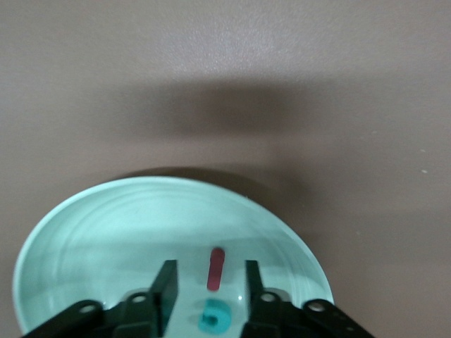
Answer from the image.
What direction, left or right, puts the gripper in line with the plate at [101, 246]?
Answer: Left, that's it.
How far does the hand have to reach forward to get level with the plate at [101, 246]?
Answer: 1.0cm ahead.
